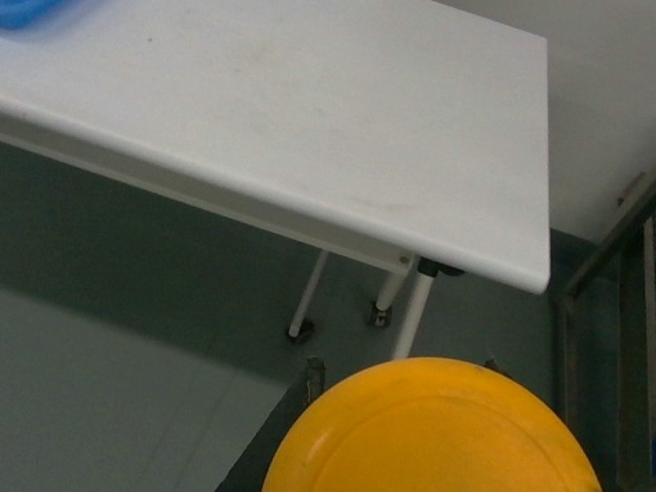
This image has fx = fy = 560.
nearest to cam (the yellow button located at [436, 469]|the point at [612, 265])	The yellow button located at [436, 469].
distance camera to the point at [310, 309]	50.1 inches.
farther one between the point at [332, 326] and the point at [65, 82]	The point at [332, 326].
farther one between the point at [534, 39] and the point at [374, 311]	The point at [374, 311].
the point at [403, 409] distance to camera	2.6 inches.
point-to-point distance the point at [65, 82]–the yellow button located at [436, 469]	22.2 inches.
